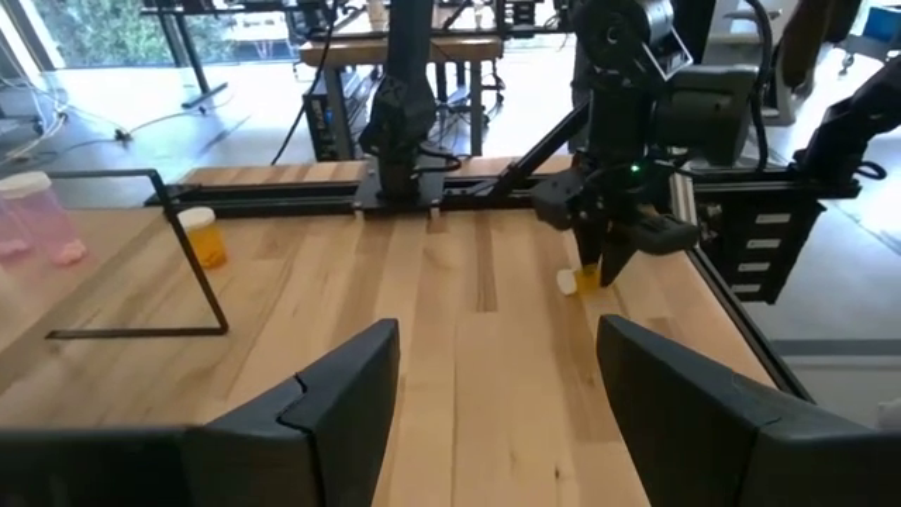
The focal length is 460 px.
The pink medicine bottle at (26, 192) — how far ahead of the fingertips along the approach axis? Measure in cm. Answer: 18.5cm.
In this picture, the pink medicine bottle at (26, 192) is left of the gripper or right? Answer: Left.
